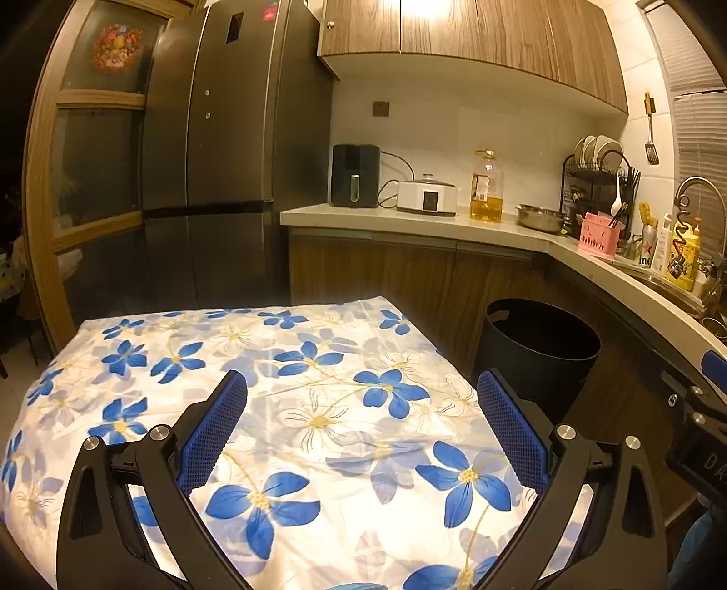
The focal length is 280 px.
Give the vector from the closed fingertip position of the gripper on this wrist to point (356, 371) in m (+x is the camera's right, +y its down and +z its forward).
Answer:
(-0.007, 0.071, 0.260)

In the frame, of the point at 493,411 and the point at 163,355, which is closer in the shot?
the point at 493,411

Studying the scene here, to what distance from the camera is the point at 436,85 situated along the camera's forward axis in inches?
44.52

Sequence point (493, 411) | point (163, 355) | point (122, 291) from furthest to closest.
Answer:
point (122, 291) > point (163, 355) > point (493, 411)

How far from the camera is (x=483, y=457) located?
0.251 m

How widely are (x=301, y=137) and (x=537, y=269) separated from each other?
106.0cm

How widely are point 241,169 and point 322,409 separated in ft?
2.720

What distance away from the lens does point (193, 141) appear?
79.5cm

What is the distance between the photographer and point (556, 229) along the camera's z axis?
3.504 feet

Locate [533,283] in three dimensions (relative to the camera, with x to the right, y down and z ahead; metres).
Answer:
(0.633, -0.048, 0.896)

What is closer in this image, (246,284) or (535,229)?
(246,284)

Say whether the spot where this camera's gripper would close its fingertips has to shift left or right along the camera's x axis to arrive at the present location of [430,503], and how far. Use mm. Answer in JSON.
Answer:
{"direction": "right", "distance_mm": 65}

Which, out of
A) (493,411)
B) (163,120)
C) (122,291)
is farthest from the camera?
(122,291)

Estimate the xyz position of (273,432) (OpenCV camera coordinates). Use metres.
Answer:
(-0.096, 0.149, 0.271)

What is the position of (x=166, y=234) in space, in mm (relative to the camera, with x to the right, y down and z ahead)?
(-832, -265, 967)

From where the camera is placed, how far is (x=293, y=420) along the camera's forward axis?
29.3 cm

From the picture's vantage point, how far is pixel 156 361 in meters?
0.348

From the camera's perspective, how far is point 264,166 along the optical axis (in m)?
0.807

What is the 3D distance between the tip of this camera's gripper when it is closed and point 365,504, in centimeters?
17.2

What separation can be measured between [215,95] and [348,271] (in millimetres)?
848

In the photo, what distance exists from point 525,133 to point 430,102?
0.540 metres

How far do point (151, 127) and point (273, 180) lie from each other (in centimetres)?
71.2

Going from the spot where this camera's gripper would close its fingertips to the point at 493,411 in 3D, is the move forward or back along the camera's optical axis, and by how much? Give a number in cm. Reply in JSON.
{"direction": "back", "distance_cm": 3.8}

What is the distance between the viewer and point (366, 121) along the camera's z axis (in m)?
1.280

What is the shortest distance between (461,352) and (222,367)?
36.49 inches

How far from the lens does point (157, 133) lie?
0.803 metres

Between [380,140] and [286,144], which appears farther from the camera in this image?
[380,140]
